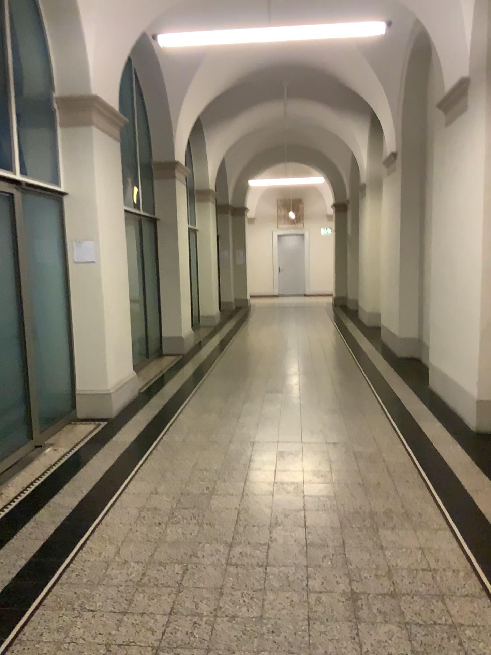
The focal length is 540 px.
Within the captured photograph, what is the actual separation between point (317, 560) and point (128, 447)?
217 cm

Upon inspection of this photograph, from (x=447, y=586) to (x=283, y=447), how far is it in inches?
76.7

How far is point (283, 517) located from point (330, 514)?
273mm

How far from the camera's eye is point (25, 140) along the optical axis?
4.50 meters

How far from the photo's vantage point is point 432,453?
4.08 meters

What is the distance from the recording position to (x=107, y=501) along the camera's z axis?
11.4 ft

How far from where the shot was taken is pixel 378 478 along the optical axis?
3.69 metres

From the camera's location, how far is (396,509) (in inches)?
128

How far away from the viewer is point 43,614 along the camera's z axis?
238cm

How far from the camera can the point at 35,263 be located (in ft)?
15.8

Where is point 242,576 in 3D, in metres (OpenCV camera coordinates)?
(-0.01, 1.23, 2.63)

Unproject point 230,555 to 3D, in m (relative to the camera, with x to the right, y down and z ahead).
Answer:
(-0.07, 1.21, 2.81)

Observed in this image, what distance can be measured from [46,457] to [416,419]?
10.3 feet

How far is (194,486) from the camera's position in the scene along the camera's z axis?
366cm

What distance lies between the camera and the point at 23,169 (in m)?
4.45

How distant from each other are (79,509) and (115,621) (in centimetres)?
113

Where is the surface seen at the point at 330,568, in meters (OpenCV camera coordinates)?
(0.42, 1.21, 2.67)
